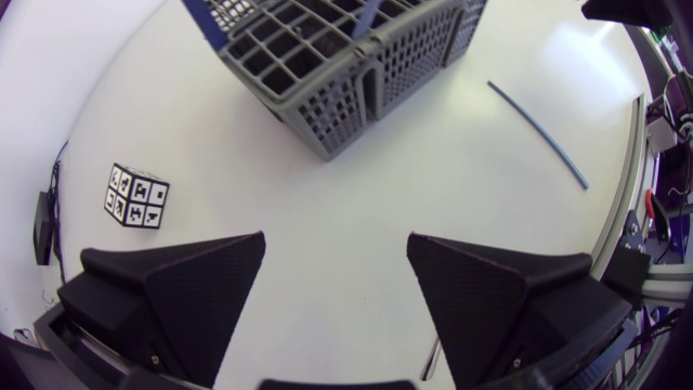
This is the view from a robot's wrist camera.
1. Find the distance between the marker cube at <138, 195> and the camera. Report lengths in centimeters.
20.4
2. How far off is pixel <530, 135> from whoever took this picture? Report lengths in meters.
0.198
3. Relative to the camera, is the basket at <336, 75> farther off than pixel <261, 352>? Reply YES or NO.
NO
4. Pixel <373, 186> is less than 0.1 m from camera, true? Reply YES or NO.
NO
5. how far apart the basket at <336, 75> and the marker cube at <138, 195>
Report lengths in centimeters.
24.6
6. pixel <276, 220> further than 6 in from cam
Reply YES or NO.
YES
